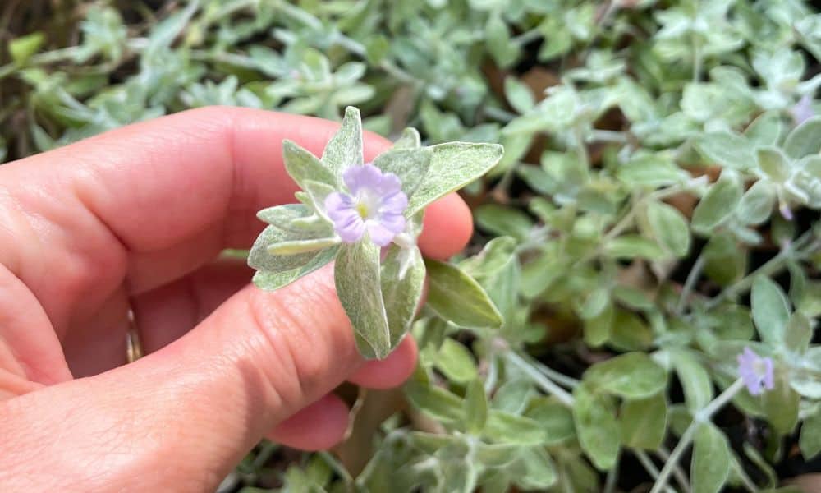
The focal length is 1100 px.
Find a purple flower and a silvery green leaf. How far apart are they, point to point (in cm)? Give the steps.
Purple flower: at (368, 205), depth ≈ 19.5 cm
Silvery green leaf: at (363, 297), depth ≈ 19.8 cm
Gap in the image plane ≈ 1.6 cm
Depth gap = 19.8 − 19.5 = 0.3 cm
Total distance = √(gap in the image plane² + depth gap²) = √(1.6² + 0.3²) = 1.6 cm
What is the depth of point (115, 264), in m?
0.26
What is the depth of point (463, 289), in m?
0.23
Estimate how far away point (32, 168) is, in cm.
24.4
